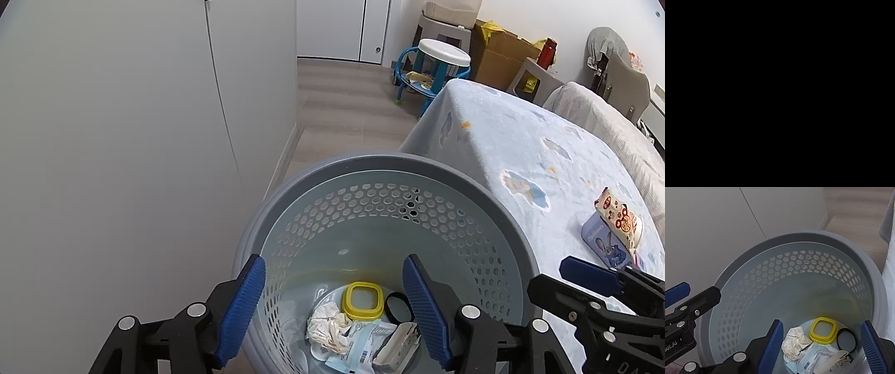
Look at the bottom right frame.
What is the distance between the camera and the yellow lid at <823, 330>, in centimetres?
Maybe 41.0 cm.

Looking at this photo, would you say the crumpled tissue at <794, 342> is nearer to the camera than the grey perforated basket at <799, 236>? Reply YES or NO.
NO

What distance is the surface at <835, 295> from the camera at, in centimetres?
Approximately 33.2 cm.

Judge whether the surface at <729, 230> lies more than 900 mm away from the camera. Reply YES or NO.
NO

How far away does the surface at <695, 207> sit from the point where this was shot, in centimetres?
The surface at <695, 207> sits about 38.0 cm away.

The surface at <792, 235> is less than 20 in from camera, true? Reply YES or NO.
YES

